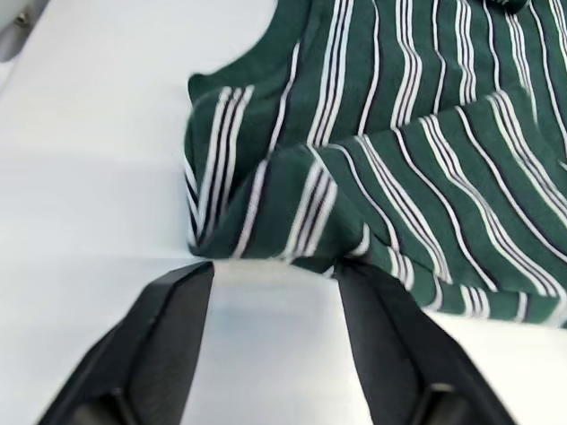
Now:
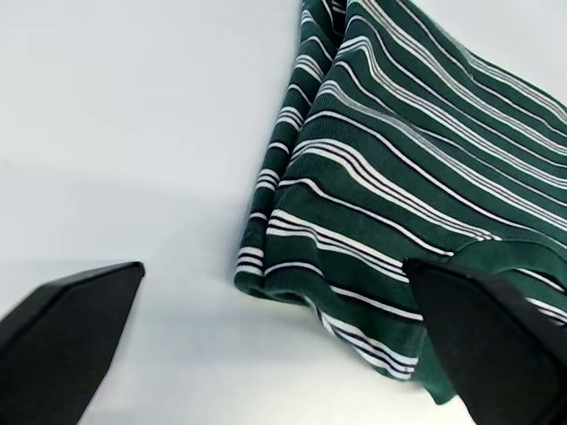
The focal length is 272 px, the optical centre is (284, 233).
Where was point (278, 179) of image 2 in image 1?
moved
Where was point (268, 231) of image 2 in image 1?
moved
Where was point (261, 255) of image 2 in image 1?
moved
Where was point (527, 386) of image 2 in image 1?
on the gripper
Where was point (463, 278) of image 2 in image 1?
on the gripper
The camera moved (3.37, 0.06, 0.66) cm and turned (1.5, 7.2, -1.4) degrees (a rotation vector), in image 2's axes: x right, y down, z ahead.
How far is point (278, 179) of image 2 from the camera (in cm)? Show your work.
Match in image 1: it moved, so can't triangulate
Depth by eye: about 13.3 cm
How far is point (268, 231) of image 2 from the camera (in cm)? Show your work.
Match in image 1: it moved, so can't triangulate
Depth by eye: about 12.0 cm
